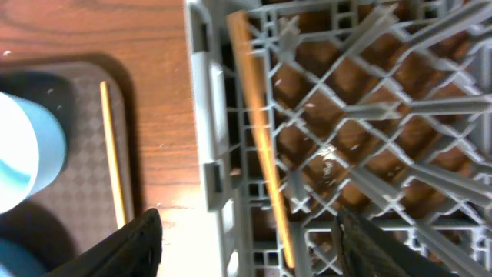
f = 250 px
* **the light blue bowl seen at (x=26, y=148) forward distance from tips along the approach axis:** 0.173 m
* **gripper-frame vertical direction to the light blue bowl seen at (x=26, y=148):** down
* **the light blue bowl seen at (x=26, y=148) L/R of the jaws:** left
